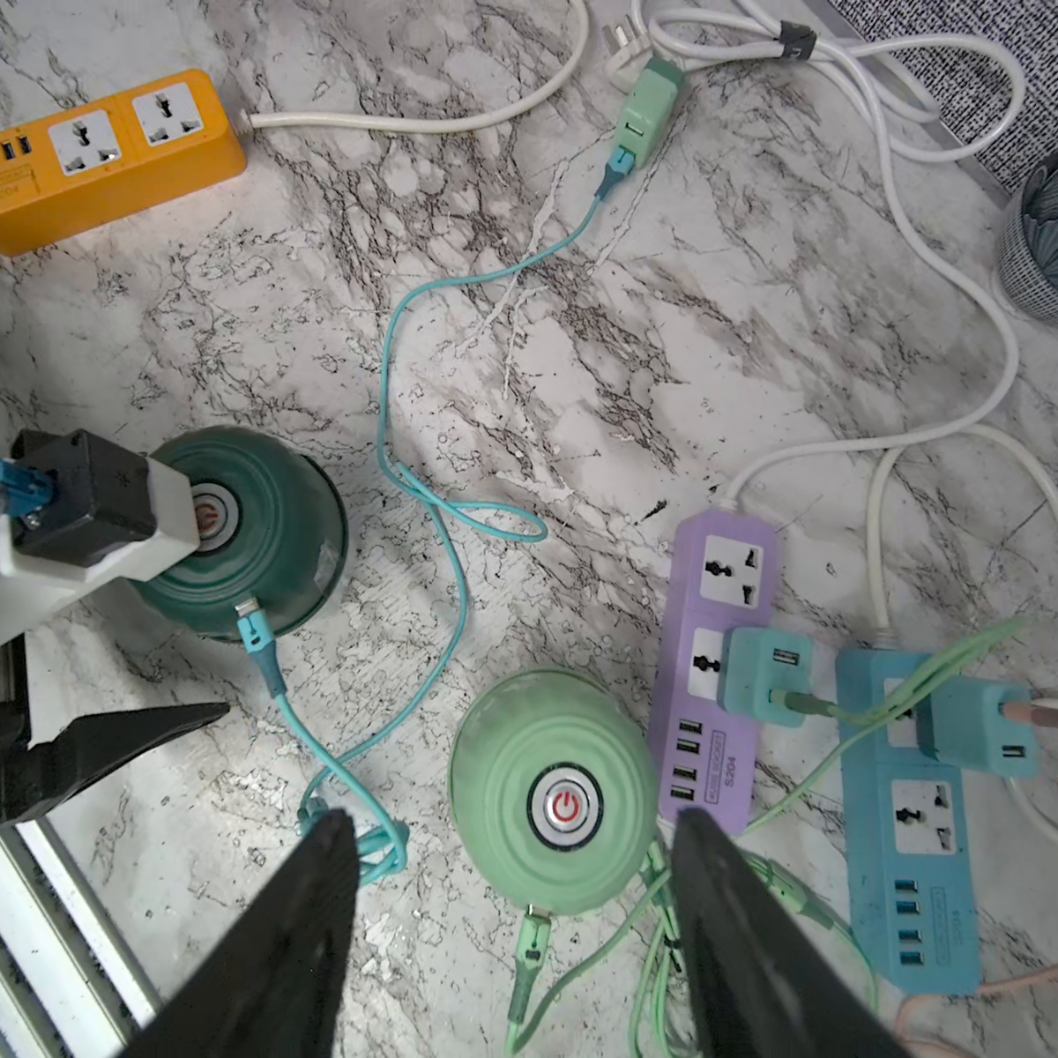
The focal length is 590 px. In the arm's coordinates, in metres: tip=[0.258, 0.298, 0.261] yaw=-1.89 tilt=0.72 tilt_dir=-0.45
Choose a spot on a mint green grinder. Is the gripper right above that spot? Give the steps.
Mint green grinder: at (554, 780)
Where the gripper would land: (480, 749)
Error right in the image: about 0.027 m
Error up in the image: about -0.010 m
Image right, in the arm's axes = (cos(yaw), sin(yaw)) = (cos(-1.89), sin(-1.89)) = (-0.314, -0.949)
Image up, in the arm's axes = (-sin(yaw), cos(yaw)) = (0.949, -0.314)
Move = error right * image right + error up * image up = 0.027 * (-0.314, -0.949) + (-0.010) * (0.949, -0.314) = (-0.018, -0.022) m
New position = tip + move = (0.258, 0.298) + (-0.018, -0.022) = (0.240, 0.276) m
Length of the move = sqrt((-0.018)^2 + (-0.022)^2) = 0.028 m
Lined up (within 0.02 m)? 0.028 >= 0.02, so no
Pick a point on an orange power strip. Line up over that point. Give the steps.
Orange power strip: at (84, 167)
Where the gripper would land: (480, 749)
Error right in the image: about -0.241 m
Error up in the image: about 0.299 m
Image right, in the arm's axes = (cos(yaw), sin(yaw)) = (cos(-1.89), sin(-1.89)) = (-0.314, -0.949)
Image up, in the arm's axes = (-sin(yaw), cos(yaw)) = (0.949, -0.314)
Move = error right * image right + error up * image up = -0.241 * (-0.314, -0.949) + 0.299 * (0.949, -0.314) = (0.359, 0.135) m
New position = tip + move = (0.258, 0.298) + (0.359, 0.135) = (0.617, 0.433) m
Length of the move = sqrt(0.359^2 + 0.135^2) = 0.384 m
Lined up to begin with (within 0.02 m)? 0.384 >= 0.02, so no
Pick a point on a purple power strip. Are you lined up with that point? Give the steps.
Purple power strip: at (725, 570)
Where the gripper would land: (480, 749)
Error right in the image: about 0.142 m
Error up in the image: about 0.082 m
Image right, in the arm's axes = (cos(yaw), sin(yaw)) = (cos(-1.89), sin(-1.89)) = (-0.314, -0.949)
Image up, in the arm's axes = (-sin(yaw), cos(yaw)) = (0.949, -0.314)
Move = error right * image right + error up * image up = 0.142 * (-0.314, -0.949) + 0.082 * (0.949, -0.314) = (0.033, -0.161) m
New position = tip + move = (0.258, 0.298) + (0.033, -0.161) = (0.291, 0.137) m
Length of the move = sqrt(0.033^2 + (-0.161)^2) = 0.164 m
Lined up (within 0.02 m)? 0.164 >= 0.02, so no
